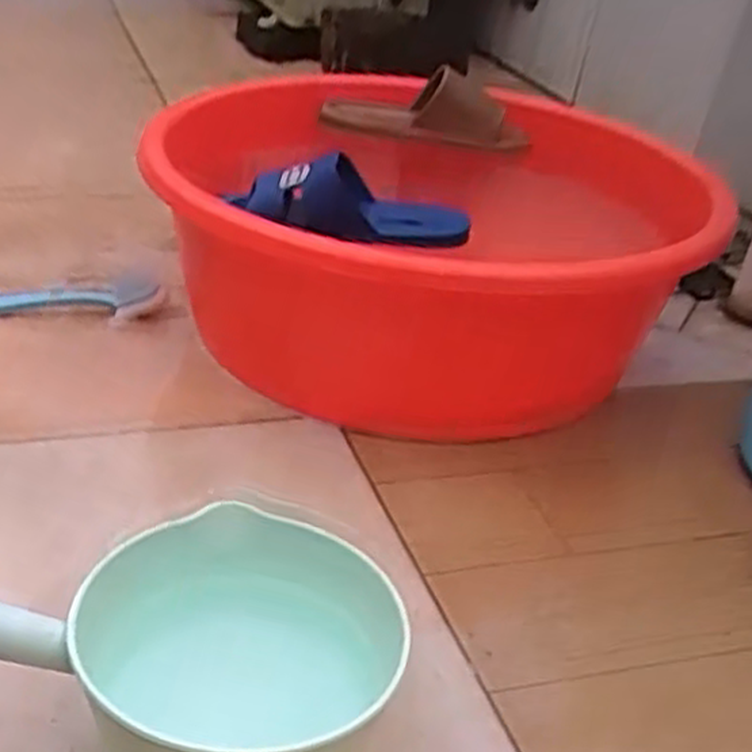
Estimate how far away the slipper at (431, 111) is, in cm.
107.9
